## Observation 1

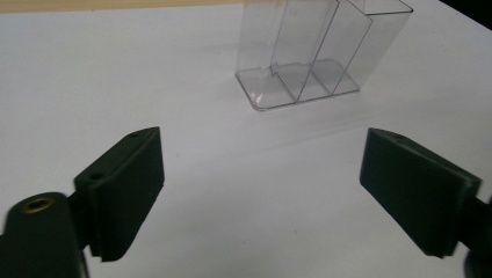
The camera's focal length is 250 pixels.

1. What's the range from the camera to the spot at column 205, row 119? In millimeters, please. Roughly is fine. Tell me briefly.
214 millimeters or so.
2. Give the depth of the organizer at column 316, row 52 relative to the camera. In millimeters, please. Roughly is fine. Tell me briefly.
Depth: 196 millimeters.
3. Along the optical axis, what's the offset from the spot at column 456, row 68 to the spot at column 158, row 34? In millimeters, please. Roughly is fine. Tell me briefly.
-51 millimeters, approximately.
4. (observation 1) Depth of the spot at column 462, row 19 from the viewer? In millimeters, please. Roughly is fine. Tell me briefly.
It's roughly 444 millimeters from the lens.
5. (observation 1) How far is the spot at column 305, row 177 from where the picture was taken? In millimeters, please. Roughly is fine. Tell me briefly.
Roughly 194 millimeters.
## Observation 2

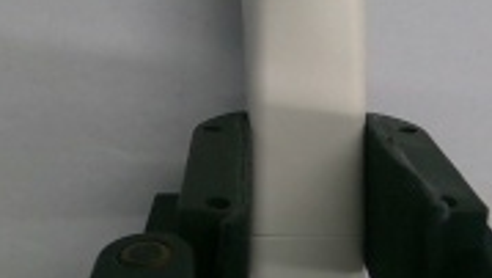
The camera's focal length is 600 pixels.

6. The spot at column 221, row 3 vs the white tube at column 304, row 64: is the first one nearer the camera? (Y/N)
N
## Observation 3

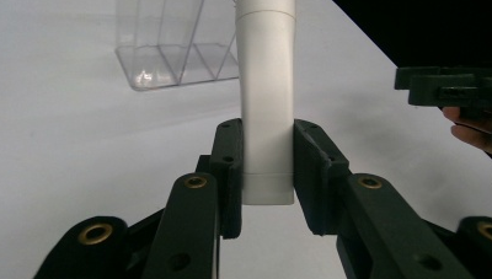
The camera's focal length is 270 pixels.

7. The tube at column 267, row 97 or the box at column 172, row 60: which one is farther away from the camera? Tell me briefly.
It would be the box.
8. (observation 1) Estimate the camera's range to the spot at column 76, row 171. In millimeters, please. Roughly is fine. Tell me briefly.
170 millimeters or so.
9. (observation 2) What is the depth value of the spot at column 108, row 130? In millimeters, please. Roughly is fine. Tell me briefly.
That's 114 millimeters.
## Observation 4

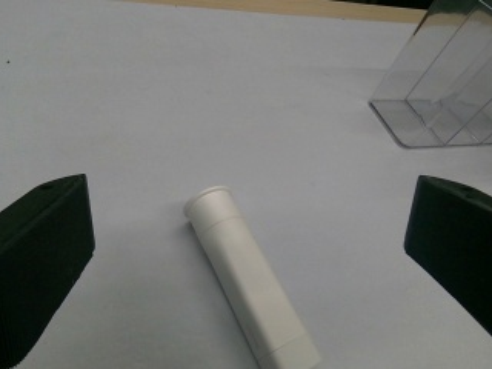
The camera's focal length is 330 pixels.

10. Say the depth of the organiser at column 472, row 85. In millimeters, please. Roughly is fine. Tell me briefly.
Approximately 229 millimeters.
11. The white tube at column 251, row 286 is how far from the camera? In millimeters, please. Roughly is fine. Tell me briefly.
About 146 millimeters from the camera.
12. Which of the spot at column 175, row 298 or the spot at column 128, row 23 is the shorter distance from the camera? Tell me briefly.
That's the spot at column 175, row 298.
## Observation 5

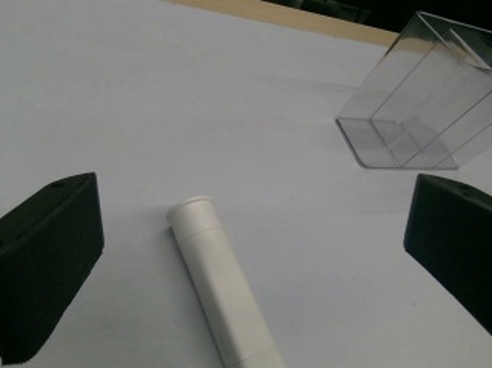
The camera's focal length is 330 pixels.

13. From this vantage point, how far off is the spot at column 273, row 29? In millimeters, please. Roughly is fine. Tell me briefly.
About 363 millimeters.
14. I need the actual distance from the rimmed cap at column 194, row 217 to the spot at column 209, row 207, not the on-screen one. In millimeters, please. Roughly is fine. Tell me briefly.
10 millimeters
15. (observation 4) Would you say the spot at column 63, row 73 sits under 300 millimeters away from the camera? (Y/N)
Y
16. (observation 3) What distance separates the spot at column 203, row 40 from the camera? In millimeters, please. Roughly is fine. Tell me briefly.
223 millimeters.
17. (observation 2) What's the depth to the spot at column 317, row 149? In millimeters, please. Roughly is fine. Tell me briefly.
I'd say 99 millimeters.
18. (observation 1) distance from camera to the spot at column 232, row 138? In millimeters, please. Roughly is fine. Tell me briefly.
Around 206 millimeters.
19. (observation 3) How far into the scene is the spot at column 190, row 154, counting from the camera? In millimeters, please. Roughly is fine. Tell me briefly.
Its depth is about 222 millimeters.
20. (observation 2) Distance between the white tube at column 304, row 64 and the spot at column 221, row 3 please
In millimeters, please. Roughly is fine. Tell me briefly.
Roughly 33 millimeters.
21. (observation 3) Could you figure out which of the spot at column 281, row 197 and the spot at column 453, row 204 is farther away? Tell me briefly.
The spot at column 453, row 204 is further away.
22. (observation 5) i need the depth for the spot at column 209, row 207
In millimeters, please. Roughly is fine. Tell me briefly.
The spot at column 209, row 207 sits about 172 millimeters away.
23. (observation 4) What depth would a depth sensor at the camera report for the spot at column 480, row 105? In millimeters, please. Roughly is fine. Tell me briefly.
About 251 millimeters from the camera.
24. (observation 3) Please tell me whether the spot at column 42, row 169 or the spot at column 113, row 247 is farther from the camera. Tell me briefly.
My answer is the spot at column 42, row 169.
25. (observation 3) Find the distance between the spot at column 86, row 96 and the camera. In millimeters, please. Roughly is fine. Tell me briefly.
Its depth is about 215 millimeters.
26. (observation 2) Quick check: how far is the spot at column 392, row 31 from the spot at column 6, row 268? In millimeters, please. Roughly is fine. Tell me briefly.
~95 millimeters
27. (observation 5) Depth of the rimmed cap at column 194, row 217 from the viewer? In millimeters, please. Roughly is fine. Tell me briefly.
It's roughly 166 millimeters from the lens.
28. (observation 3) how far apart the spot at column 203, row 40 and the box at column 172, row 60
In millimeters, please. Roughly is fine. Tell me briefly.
Best guess: 31 millimeters.
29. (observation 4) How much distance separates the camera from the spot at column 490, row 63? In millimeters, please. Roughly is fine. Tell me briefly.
I'd say 217 millimeters.
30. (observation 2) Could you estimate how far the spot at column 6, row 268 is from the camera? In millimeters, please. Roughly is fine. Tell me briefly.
Maybe 107 millimeters.
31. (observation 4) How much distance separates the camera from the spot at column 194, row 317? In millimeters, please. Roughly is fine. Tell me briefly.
That's 151 millimeters.
